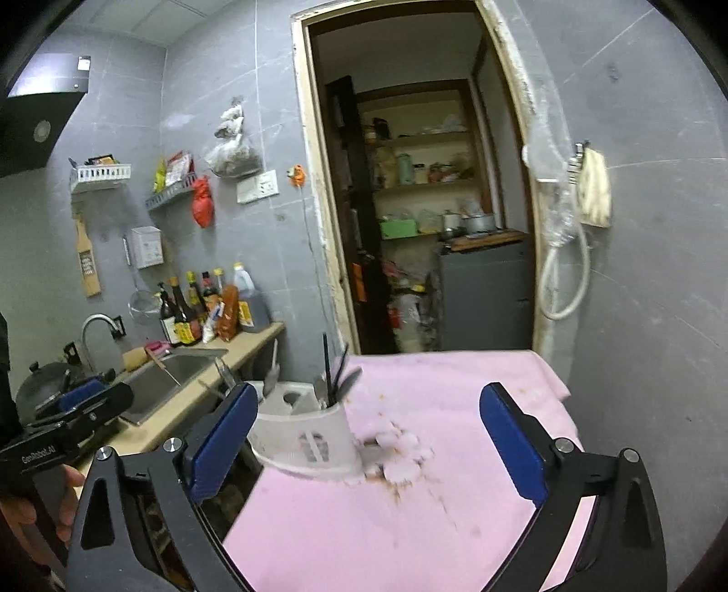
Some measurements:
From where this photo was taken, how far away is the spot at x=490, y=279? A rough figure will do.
1155 millimeters
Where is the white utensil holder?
The white utensil holder is on the table with the pink cover.
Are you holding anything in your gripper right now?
No, my gripper is open and empty.
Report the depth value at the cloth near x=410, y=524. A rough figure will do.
256 millimeters
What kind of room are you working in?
A kitchen with grey walls
